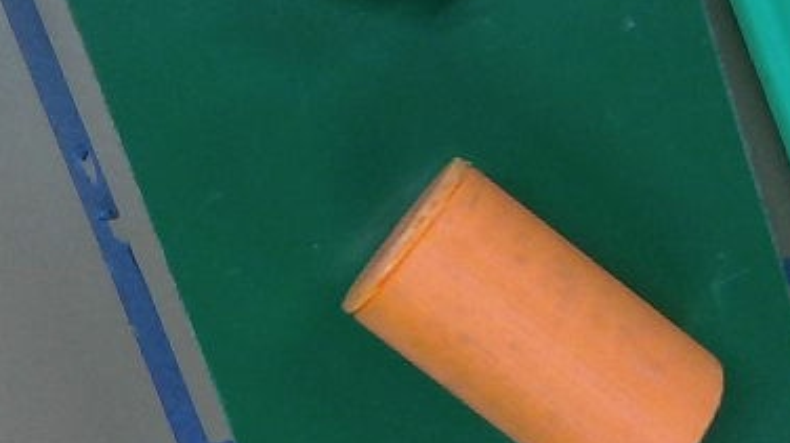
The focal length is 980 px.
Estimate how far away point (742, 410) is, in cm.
25.3
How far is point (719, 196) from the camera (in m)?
0.246
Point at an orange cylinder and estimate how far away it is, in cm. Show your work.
Position in the image: (475, 288)
Edge pixels: (484, 416), (600, 267)
Span in pixels = √((600 − 484)² + (416 − 267)²) = 189 px
Physical span ≈ 4.5 cm
Distance = focal length × physical span ÷ span in pixels = 980 × 4.5 ÷ 189 = 23.3 cm
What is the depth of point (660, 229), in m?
0.247
